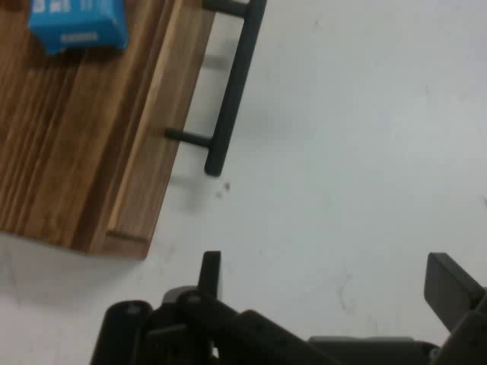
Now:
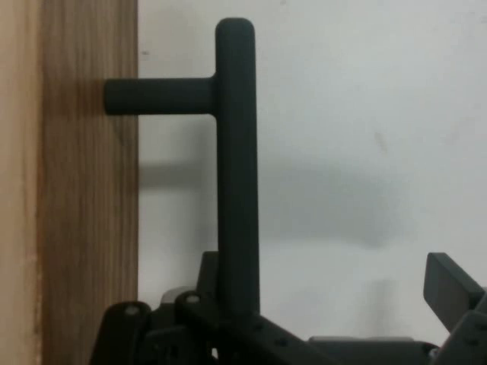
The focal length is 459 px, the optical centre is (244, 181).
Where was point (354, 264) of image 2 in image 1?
[406, 143]
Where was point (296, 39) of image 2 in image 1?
[402, 26]
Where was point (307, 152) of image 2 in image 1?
[395, 82]
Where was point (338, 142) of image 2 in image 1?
[413, 81]
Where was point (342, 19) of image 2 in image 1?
[428, 21]
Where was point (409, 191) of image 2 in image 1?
[445, 113]
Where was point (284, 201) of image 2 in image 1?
[377, 104]
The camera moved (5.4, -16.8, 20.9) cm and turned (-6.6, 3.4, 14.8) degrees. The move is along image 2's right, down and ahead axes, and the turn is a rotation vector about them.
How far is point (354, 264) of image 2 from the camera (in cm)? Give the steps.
In image 1: (406, 143)
Lens distortion: small
Corrected for the turn = (406, 143) rotated by (6.6, -3.4, -14.8) degrees = (357, 54)
Shift in y = 54 - 264 = -210 px
Pixels from centre = 54 - 181 = -127 px
Depth = (focal length × move down - pixels from centre × move ahead) / shift = (459 × (-16.8) - (-127) × 20.9) / (-210) = (-7711.2 - (-2654.3)) / (-210) = -5056.9 / (-210) = 24.1 cm
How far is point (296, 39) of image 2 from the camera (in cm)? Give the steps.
In image 1: (402, 26)
Lens distortion: small
Corrected for the turn = (402, 26) rotated by (6.6, -3.4, -14.8) degrees = (327, -66)
Shift in y = -66 - 39 = -105 px
Pixels from centre = -66 - 181 = -247 px
Depth = (focal length × move down - pixels from centre × move ahead) / shift = (459 × (-16.8) - (-247) × 20.9) / (-105) = (-7711.2 - (-5162.3)) / (-105) = -2548.9 / (-105) = 24.3 cm
